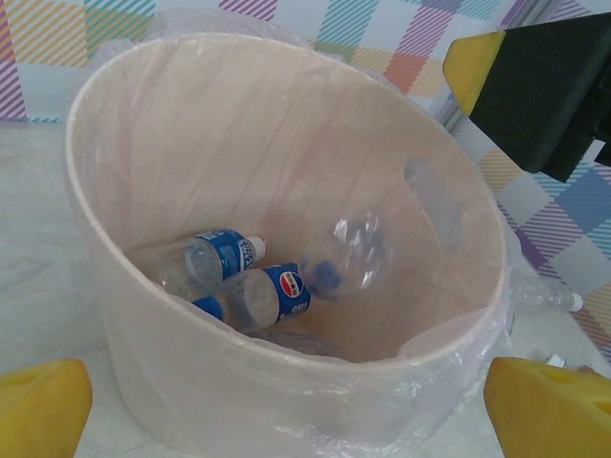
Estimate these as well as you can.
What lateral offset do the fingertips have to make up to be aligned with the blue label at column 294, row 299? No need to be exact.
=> My estimate is 1 centimeter right.
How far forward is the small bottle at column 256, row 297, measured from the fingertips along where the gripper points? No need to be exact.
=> 22 centimeters in the pointing direction.
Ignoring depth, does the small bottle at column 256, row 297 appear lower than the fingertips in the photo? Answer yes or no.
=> No.
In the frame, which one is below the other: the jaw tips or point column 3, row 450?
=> Point column 3, row 450 appears below the jaw tips in the frame.
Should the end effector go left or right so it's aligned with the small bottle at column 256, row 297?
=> I'd say left.
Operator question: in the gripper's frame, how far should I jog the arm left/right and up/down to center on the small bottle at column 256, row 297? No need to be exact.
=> The gripper should go 2 centimeters to the left and 14 centimeters down.
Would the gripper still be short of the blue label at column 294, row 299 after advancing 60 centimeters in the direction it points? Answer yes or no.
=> No
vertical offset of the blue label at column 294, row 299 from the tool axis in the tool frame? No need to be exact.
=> The up/down move of the end effector in its own frame that lines it up with the blue label at column 294, row 299 is 15 centimeters down.
